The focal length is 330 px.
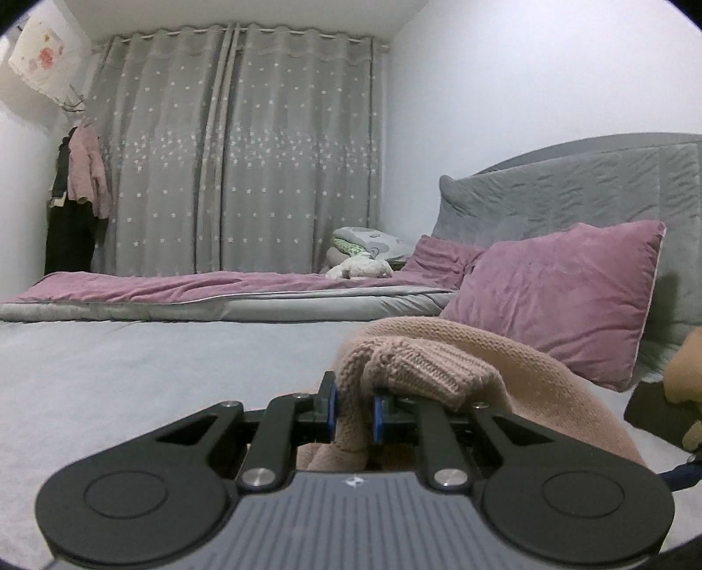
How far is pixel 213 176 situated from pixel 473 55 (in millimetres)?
1953

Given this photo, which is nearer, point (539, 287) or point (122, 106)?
point (539, 287)

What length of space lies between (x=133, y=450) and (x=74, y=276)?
168.0 centimetres

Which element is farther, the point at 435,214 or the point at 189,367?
the point at 435,214

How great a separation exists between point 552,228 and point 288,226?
1.87 metres

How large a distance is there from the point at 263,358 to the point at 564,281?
2.333 feet

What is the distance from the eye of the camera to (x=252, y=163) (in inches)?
88.12

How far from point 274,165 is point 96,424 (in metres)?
2.33

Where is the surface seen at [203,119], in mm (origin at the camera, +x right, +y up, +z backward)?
(-1174, 1428, -2038)

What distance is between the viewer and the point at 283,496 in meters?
0.06

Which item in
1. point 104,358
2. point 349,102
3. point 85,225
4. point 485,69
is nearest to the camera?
point 104,358

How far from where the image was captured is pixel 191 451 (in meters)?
0.07

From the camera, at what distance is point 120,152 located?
1859mm

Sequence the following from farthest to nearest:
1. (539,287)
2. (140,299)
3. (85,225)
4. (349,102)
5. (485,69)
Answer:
1. (349,102)
2. (85,225)
3. (485,69)
4. (140,299)
5. (539,287)

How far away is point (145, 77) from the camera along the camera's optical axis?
178.0cm

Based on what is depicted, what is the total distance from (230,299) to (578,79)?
1.55m

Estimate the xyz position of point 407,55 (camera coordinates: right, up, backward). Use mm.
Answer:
(435, 2055, -2102)

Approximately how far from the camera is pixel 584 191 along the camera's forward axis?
33.80 inches

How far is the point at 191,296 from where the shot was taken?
3.052 ft

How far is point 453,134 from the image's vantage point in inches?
67.20

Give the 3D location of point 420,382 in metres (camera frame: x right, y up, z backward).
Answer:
(0.023, -0.028, -0.112)

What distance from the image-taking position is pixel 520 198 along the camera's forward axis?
1.17m

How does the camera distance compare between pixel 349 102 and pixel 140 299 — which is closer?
pixel 140 299
